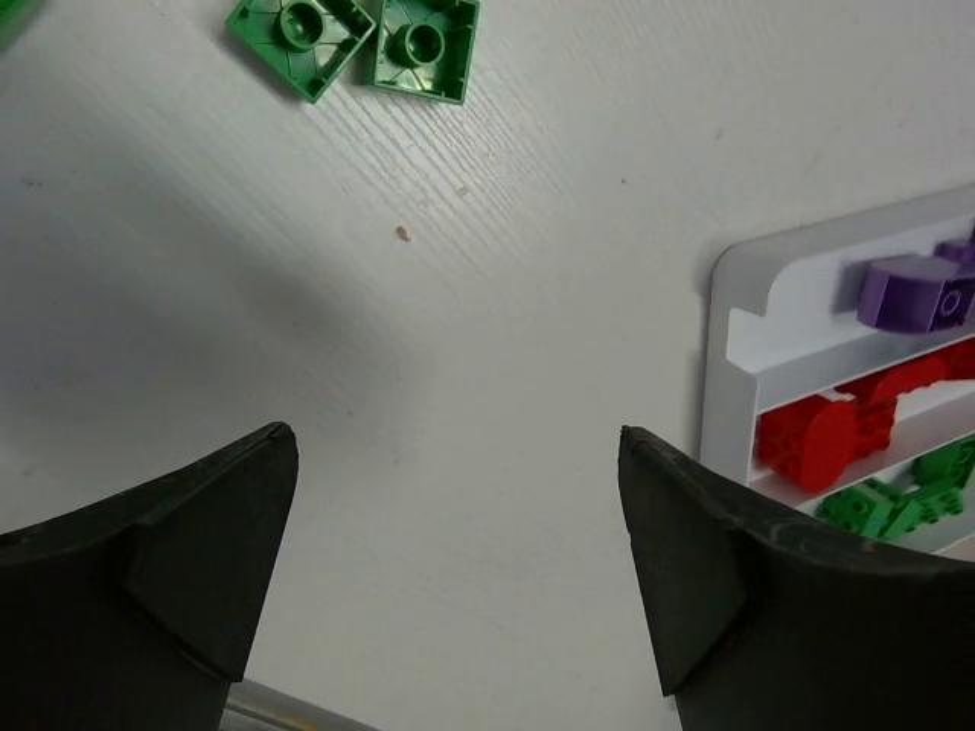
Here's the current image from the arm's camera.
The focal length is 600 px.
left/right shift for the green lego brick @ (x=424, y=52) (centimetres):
1.3 to the left
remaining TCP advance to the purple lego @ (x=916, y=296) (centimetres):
14.6
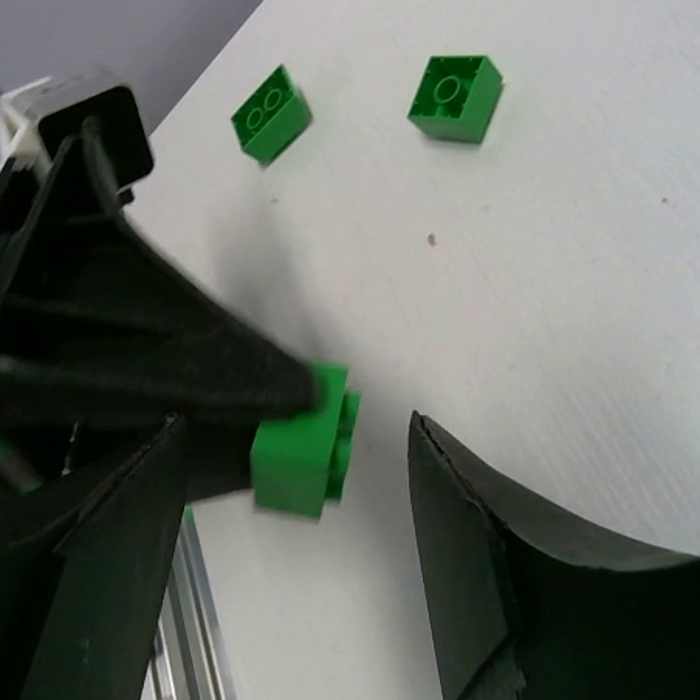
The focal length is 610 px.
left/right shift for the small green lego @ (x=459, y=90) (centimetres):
6.7 to the right
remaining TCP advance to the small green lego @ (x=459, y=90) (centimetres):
18.9
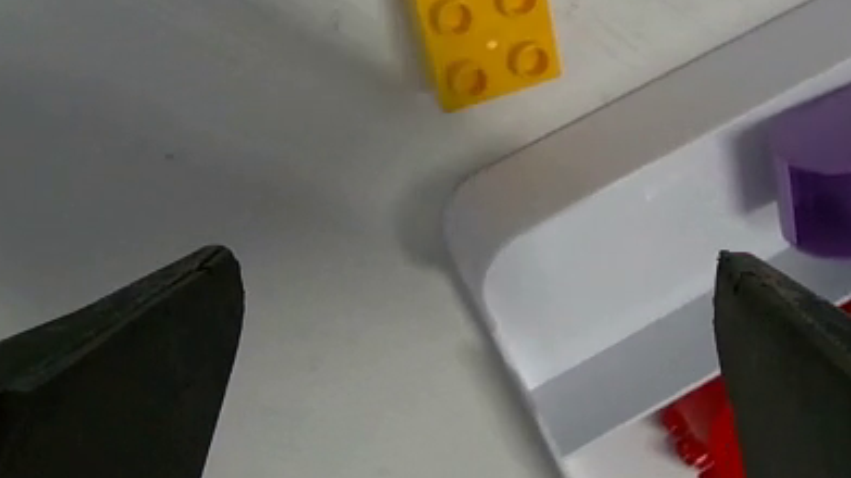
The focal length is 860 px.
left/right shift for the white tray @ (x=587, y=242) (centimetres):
3.0 to the right
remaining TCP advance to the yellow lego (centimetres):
7.6
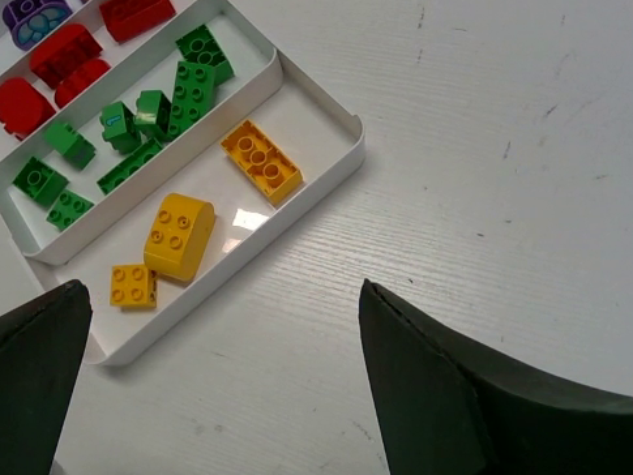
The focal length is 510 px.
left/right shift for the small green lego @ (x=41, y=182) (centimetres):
17.3 to the left
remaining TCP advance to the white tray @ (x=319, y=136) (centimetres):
24.3
